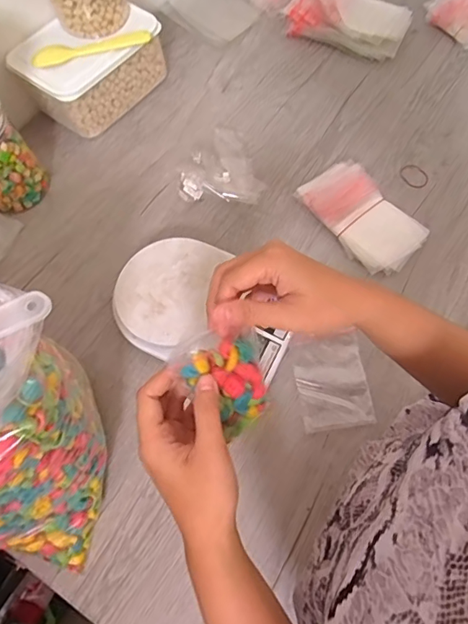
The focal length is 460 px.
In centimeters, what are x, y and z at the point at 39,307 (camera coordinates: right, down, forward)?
(-13.3, -0.6, 34.1)

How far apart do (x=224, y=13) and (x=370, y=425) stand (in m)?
0.709

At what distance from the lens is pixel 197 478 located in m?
0.315

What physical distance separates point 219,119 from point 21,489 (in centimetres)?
54.2

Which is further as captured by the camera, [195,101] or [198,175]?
[195,101]

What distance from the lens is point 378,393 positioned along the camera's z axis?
1.715 ft

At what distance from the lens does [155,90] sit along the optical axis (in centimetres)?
72.0

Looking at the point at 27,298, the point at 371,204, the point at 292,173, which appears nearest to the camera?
the point at 27,298

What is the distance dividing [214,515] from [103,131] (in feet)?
1.911

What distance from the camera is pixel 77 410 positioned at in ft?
1.380

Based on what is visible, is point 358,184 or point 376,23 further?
point 376,23

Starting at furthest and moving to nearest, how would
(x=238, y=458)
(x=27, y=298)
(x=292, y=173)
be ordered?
(x=292, y=173) > (x=238, y=458) > (x=27, y=298)

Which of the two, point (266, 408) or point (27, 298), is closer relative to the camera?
point (27, 298)

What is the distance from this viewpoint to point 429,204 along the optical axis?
60.7 centimetres

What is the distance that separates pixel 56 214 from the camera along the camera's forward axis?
65.4 cm

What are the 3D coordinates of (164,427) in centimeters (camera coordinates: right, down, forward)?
(-4.5, 7.7, 33.0)

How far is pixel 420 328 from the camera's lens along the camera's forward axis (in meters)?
0.335

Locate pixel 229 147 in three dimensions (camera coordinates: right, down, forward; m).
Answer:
(-0.004, -0.240, 0.648)

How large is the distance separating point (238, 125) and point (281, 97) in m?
0.092

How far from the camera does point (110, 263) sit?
621mm

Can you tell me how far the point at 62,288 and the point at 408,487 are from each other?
49.2cm

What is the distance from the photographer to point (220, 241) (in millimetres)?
613

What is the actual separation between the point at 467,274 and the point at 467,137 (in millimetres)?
241
